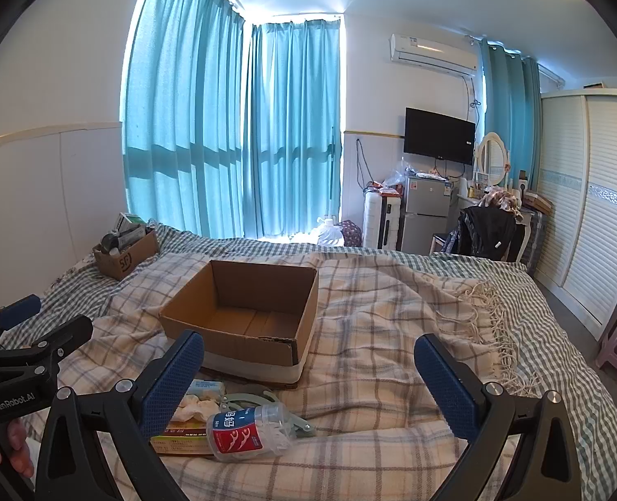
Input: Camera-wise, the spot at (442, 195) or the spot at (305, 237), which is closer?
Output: The spot at (442, 195).
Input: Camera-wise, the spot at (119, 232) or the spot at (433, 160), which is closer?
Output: The spot at (119, 232).
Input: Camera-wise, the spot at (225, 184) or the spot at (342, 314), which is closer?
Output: The spot at (342, 314).
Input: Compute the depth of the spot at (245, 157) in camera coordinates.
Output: 2.31 m.
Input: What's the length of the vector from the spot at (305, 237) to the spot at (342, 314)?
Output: 2.05 m.
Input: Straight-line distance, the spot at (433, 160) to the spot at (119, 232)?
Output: 2.43 m.
